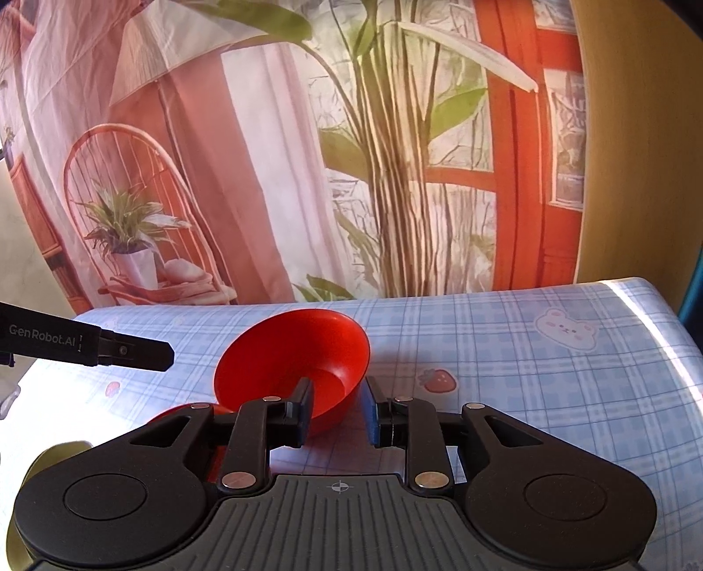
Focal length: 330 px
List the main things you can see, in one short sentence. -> I can see a black gripper, red dishware, a yellow-green object at the lower left, a checked table covering, another black device at the left and a printed backdrop.
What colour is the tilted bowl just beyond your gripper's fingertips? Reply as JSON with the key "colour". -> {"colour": "red"}
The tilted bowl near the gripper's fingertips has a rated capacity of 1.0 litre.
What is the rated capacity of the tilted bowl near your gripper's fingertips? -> Its rated capacity is 1.0 litre.
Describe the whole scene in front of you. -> My black gripper is over a table with a pale blue checked covering decorated with cartoon pictures, and a tilted bowl is near its fingertips. Another black device reaches in from the left, above a yellow-green object at the lower left. Behind the table hangs a backdrop printed with a chair, curtains, plants and a window.
Is the table seen at (505, 352) located more distant from the camera compared to the point at (174, 221)? -> no
Work out how far the point at (610, 354) is from the camera's viewpoint. Answer in centimeters. Round it. Write numbers in words. -> twenty-one centimetres
